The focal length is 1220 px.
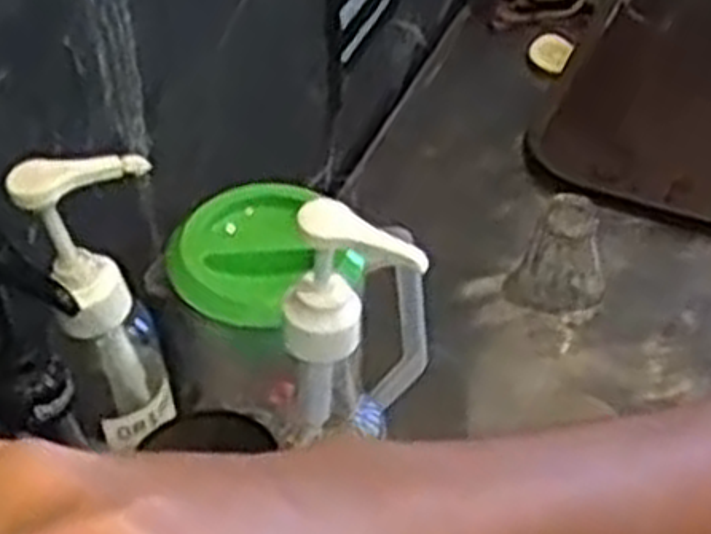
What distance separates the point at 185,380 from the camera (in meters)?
0.912

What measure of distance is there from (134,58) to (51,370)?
20.9 centimetres

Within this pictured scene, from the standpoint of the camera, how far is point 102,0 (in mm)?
713

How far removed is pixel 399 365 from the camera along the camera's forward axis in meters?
0.923

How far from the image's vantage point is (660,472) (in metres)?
0.346

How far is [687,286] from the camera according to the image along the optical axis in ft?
3.535

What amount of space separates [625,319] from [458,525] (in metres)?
0.788

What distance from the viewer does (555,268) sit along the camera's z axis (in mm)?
1114

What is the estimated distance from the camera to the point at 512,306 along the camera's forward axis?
1059 mm

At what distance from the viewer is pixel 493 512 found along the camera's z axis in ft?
0.929

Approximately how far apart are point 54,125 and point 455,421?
1.554ft

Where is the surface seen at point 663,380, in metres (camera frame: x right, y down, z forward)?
(0.263, 0.096, 1.022)

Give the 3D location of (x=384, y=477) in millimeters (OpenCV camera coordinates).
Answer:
(7, 46, 267)

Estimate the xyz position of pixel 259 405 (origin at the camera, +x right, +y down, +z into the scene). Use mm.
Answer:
(-65, 94, 829)

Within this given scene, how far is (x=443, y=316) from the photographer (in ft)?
3.368

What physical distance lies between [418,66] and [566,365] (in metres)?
0.404

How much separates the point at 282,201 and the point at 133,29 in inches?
5.66
